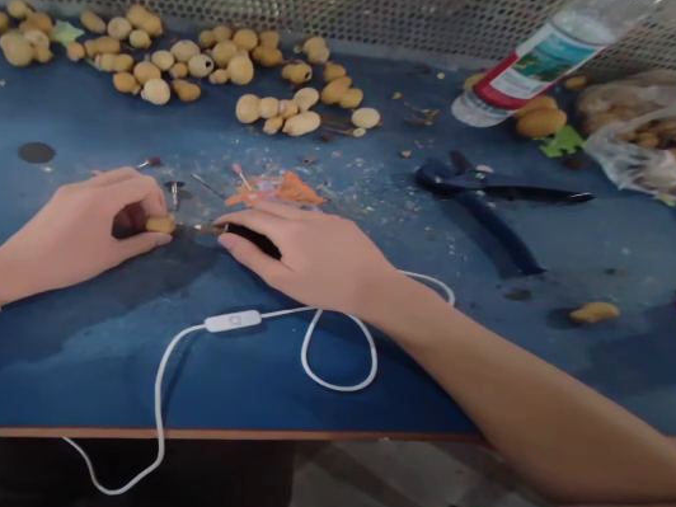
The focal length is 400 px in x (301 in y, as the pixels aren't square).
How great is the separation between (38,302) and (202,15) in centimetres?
47.9

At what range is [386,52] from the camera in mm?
593

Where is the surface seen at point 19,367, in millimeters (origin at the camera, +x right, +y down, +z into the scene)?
(-209, 104, 209)

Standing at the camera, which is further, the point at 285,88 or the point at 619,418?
the point at 285,88

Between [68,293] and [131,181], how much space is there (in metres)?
0.122

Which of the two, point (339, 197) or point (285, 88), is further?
point (285, 88)

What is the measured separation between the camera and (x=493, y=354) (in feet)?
1.065

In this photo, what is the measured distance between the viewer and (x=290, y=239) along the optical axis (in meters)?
0.290

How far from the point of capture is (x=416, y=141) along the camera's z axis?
0.526 m

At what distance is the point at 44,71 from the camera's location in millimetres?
355

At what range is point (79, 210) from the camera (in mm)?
222

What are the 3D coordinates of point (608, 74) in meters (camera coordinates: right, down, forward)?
(0.310, -0.298, 0.708)

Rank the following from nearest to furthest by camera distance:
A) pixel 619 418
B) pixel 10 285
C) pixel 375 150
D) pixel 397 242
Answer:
pixel 10 285
pixel 619 418
pixel 397 242
pixel 375 150

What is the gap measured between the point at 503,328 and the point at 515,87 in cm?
33.6

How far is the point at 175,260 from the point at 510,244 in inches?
13.36

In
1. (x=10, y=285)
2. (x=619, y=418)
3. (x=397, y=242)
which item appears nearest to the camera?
(x=10, y=285)

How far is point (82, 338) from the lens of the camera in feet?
0.789

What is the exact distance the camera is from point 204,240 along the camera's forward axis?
33.1cm

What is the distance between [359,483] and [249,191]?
46.32 inches

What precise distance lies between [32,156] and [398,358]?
15.43 inches

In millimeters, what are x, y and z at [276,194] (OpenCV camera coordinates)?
(-58, -75, 393)

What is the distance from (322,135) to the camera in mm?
467
